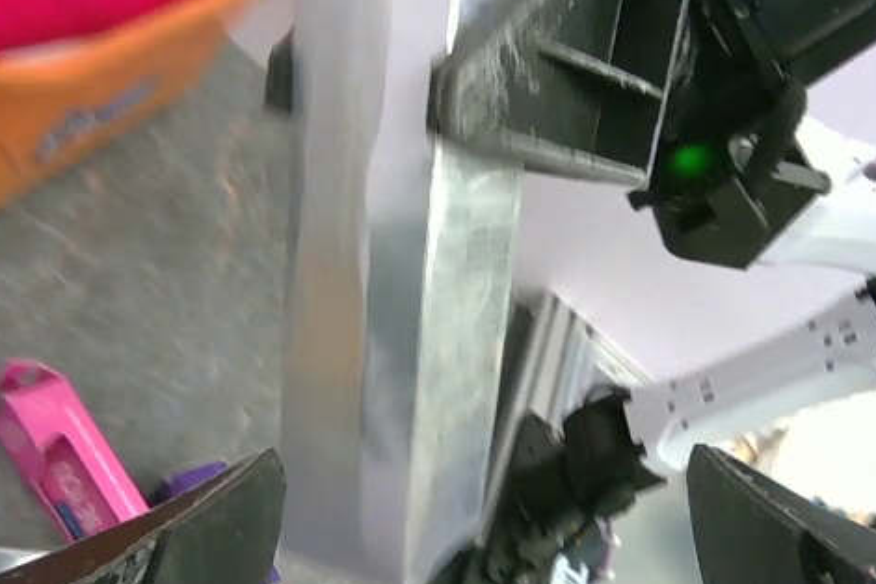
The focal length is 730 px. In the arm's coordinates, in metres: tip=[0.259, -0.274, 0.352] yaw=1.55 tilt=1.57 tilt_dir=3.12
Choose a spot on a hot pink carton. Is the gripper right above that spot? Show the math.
Hot pink carton: pixel (58, 447)
Going straight down, the gripper lands at: (407, 519)
Gap right in the image ≈ -0.059 m
Gap up in the image ≈ 0.142 m
Image right, in the arm's axes = (cos(yaw), sin(yaw)) = (cos(1.55), sin(1.55)) = (0.021, 1.000)
Image up, in the arm's axes = (-sin(yaw), cos(yaw)) = (-1.000, 0.021)
Move = gap right · image right + gap up · image up = -0.059 · (0.021, 1.000) + 0.142 · (-1.000, 0.021) = (-0.143, -0.056) m
New position = tip + move = (0.259, -0.274) + (-0.143, -0.056) = (0.116, -0.330) m
Distance to move = √((-0.143)² + (-0.056)²) = 0.154 m
Lined up (within 0.02 m)? 0.154 ≥ 0.02, so no
